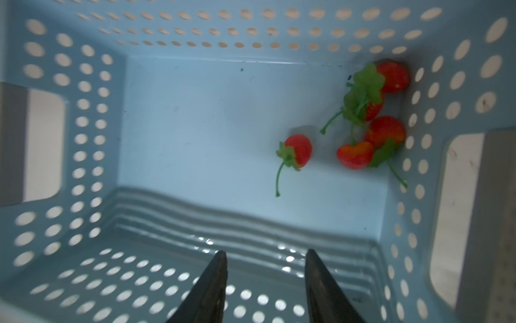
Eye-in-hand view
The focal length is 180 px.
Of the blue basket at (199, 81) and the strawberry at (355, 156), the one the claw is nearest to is the strawberry.
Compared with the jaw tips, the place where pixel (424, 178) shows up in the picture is higher.
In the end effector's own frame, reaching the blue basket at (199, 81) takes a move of 0.062 m to the left, 0.072 m up and 0.135 m forward.
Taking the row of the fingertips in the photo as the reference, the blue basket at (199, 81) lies above it.
